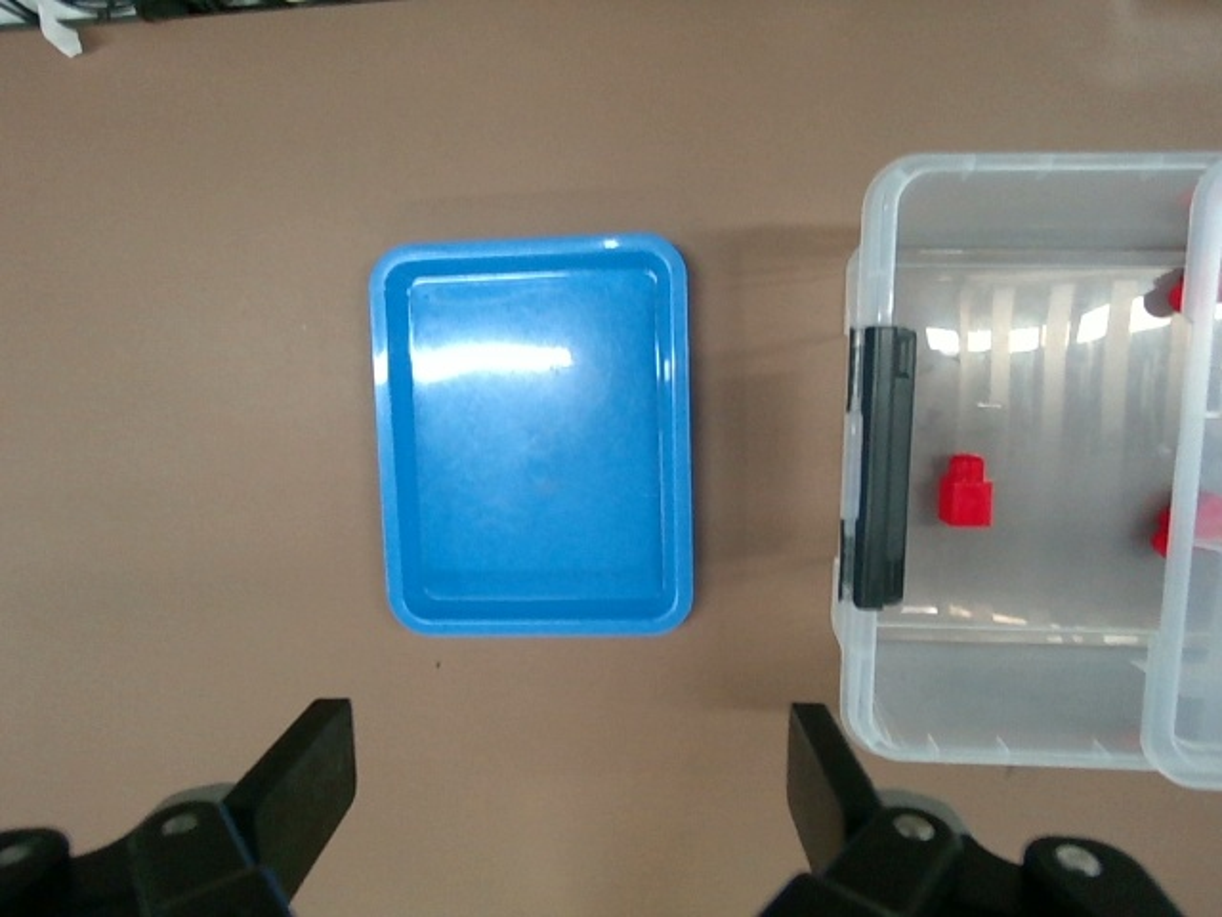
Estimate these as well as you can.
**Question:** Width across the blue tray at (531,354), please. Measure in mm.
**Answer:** My estimate is 261 mm.

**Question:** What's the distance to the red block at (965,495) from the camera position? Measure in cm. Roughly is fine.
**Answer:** 59 cm.

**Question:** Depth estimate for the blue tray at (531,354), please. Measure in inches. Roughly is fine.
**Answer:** The depth is 25 in.

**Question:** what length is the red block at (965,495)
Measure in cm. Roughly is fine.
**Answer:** I'd put the red block at (965,495) at 6 cm.

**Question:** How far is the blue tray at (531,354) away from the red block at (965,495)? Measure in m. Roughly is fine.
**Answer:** About 0.37 m apart.

